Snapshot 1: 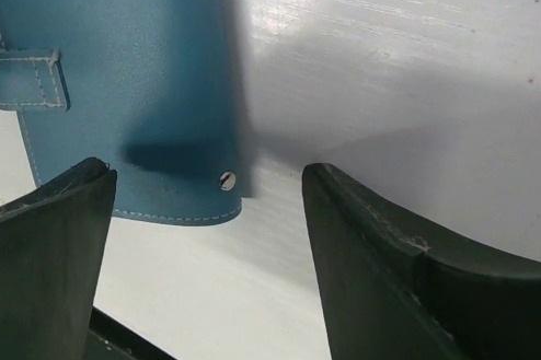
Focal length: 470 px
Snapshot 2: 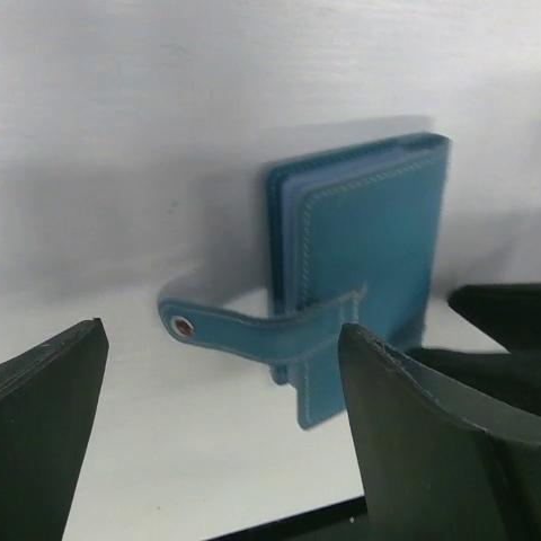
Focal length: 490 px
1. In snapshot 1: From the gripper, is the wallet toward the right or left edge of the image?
left
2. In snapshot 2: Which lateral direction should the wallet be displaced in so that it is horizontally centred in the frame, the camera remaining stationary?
left
